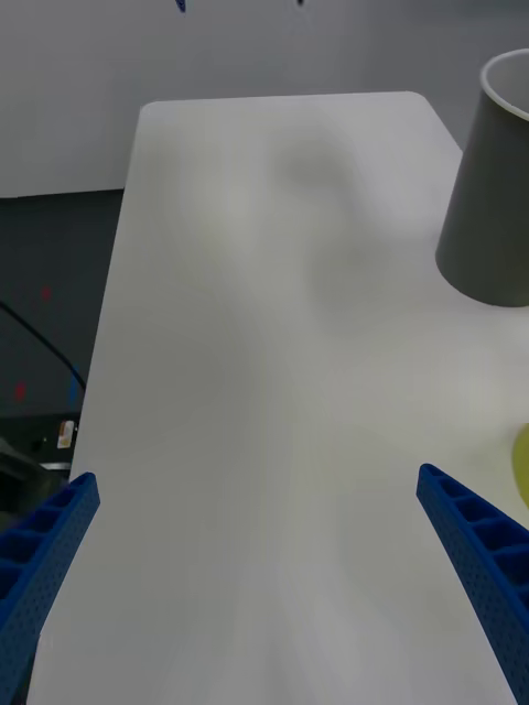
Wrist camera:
Question: Check which of pixel (227, 510) and the gray bin at (492, 198) is farther from the camera.
[a] pixel (227, 510)
[b] the gray bin at (492, 198)
Answer: [b]

Question: Which is closer to where the photo was taken from, pixel (271, 60) or pixel (370, 311)?
[a] pixel (271, 60)
[b] pixel (370, 311)
Answer: [b]

Question: Which is closer to the camera if you compare pixel (380, 302) and pixel (138, 444)?
[a] pixel (380, 302)
[b] pixel (138, 444)
Answer: [b]

